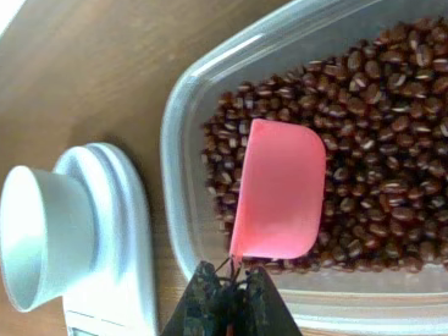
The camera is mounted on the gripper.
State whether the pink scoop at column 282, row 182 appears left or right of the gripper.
Right
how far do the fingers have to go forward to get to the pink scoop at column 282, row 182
1.9 cm
